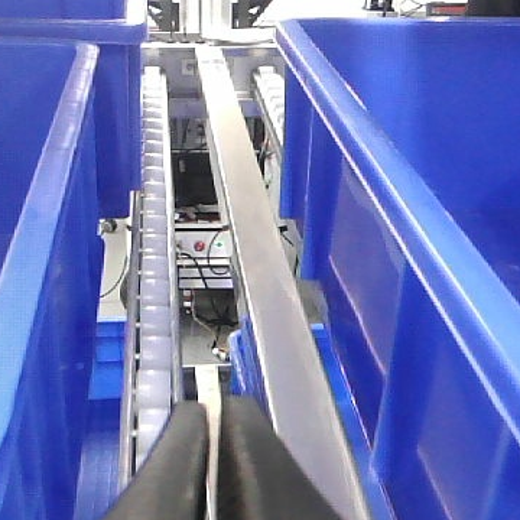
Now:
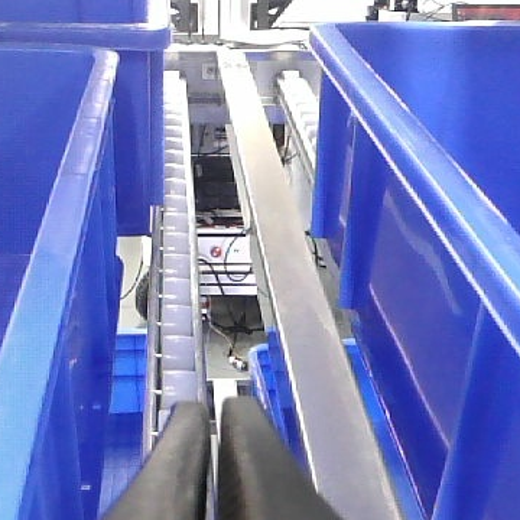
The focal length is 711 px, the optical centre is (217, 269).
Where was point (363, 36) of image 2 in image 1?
[322, 31]
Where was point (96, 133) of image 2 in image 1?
[77, 116]
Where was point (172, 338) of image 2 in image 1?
[150, 309]
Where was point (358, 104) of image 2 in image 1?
[316, 94]
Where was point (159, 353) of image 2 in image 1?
[138, 322]
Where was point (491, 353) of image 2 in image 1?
[413, 295]
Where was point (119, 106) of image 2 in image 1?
[99, 96]
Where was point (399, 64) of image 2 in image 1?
[356, 57]
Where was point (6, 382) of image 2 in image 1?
[2, 307]
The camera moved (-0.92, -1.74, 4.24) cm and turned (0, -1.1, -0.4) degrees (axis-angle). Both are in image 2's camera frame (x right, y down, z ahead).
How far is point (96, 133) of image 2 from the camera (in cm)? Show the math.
In image 1: (77, 116)
Lens distortion: small
Without the rotation = (77, 116) rotated by (0, 1.1, 0.4) degrees = (92, 116)
Parallax in y = 116 - 133 = -17 px
Pixels from centre = 116 - 269 = -153 px
Depth = (focal length * move down - pixels from centre * move ahead) / parallax = (711 * (-1.74) - (-153) * 4.24) / (-17) = (-1237.14 - (-648.72)) / (-17) = -588.42 / (-17) = 34.6 cm
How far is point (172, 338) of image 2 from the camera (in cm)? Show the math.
In image 1: (150, 309)
Lens distortion: small
Without the rotation = (150, 309) rotated by (0, 1.1, 0.4) degrees = (163, 309)
Parallax in y = 309 - 338 = -29 px
Pixels from centre = 309 - 269 = 40 px
Depth = (focal length * move down - pixels from centre * move ahead) / parallax = (711 * (-1.74) - 40 * 4.24) / (-29) = (-1237.14 - 169.6) / (-29) = -1406.74 / (-29) = 48.5 cm
